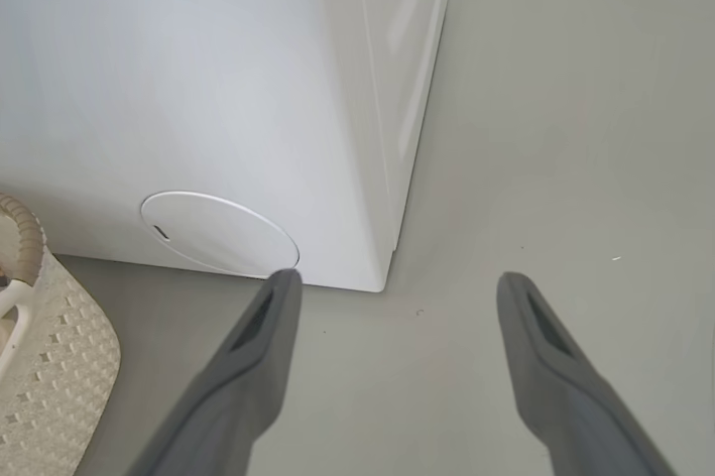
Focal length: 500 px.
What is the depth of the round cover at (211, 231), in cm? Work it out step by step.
True size: about 10.8 cm
Edge pixels: (141, 205), (296, 263)
Apparent size = sqrt((296 - 141)^2 + (263 - 205)^2) = 165 px
Distance from the camera = focal length * true size / apparent size = 500 * 10.8 / 165 = 32.7 cm
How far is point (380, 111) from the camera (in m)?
0.290
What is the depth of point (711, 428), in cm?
31.6
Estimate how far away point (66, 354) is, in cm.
31.0
